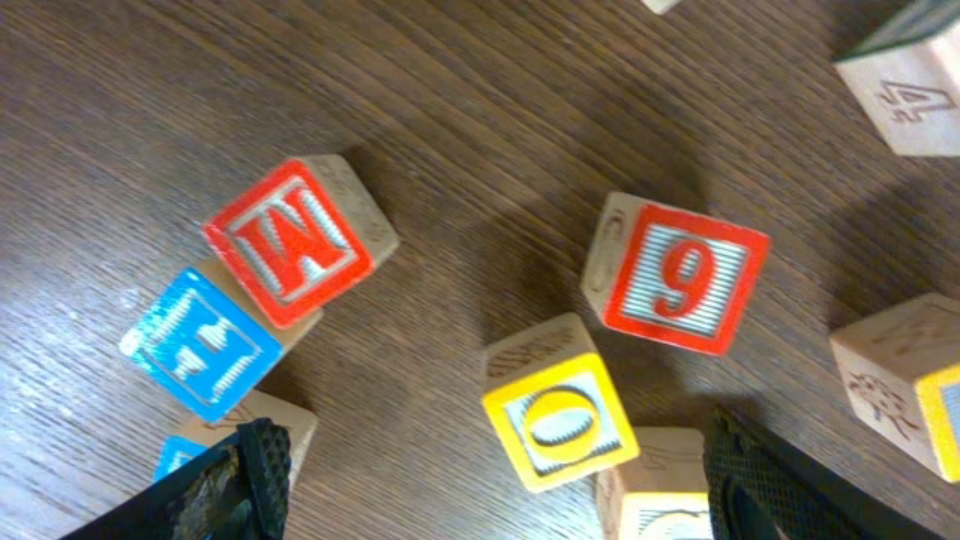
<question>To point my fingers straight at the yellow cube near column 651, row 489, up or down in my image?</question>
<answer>down</answer>
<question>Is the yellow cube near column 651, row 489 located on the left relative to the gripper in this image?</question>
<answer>nope</answer>
